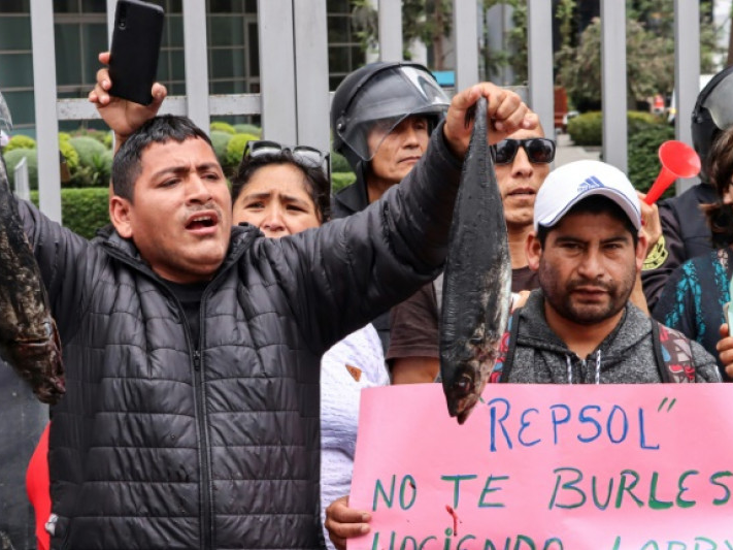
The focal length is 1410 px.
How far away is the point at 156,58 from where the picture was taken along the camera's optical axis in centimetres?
326

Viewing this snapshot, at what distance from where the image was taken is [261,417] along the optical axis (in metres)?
3.00

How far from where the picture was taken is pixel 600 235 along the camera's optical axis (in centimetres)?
334

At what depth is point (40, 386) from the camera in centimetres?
259

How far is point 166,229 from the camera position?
10.2 ft

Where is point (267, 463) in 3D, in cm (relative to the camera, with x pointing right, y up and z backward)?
(-21, -40, -298)

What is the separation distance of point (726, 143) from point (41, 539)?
2.19 m

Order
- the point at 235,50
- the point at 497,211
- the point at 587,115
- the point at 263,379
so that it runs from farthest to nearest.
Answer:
the point at 587,115, the point at 235,50, the point at 263,379, the point at 497,211

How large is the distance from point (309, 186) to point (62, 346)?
1.23 m

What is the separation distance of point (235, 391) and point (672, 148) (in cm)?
209

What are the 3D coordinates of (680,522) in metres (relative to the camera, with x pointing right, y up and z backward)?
(0.71, -0.56, -3.17)

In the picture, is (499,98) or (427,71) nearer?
(499,98)

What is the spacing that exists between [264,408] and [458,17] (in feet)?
8.43

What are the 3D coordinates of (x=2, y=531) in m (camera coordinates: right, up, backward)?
(-1.11, -0.78, -4.25)

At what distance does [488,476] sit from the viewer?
126 inches

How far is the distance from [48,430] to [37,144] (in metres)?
2.00

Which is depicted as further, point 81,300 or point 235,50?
point 235,50

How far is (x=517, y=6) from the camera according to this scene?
13614 mm

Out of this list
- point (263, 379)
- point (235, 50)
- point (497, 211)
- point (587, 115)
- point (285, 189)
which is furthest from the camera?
point (587, 115)

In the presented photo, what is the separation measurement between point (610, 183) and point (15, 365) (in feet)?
4.87

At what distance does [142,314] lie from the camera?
3056 millimetres

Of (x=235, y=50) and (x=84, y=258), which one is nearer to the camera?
(x=84, y=258)

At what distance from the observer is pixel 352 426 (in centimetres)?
361
